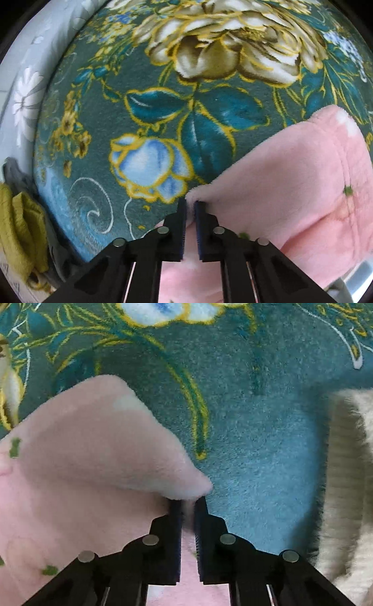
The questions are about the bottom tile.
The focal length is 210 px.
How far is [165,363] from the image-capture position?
103 mm

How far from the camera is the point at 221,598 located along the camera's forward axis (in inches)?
4.48

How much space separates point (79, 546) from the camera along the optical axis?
0.361 feet

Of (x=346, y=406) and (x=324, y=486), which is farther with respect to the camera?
(x=324, y=486)

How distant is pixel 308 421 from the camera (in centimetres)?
10.8

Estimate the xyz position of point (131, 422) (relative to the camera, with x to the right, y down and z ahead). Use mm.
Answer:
(-28, -16, 102)

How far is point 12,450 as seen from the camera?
3.94 inches

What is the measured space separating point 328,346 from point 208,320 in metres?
0.087

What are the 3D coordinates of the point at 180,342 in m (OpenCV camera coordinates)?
(-0.003, -0.062, 0.102)

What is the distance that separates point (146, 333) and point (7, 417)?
11.3 centimetres

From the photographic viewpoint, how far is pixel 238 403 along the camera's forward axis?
106 mm

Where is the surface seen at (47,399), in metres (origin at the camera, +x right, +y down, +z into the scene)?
(-0.086, -0.033, 0.103)

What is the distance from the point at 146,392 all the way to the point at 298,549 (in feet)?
0.462

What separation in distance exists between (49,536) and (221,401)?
0.139m

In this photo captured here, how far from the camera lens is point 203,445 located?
0.108m

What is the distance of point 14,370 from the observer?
0.099m

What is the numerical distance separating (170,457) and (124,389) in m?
0.044

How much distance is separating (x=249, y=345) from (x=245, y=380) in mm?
22

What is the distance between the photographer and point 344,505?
0.305 ft
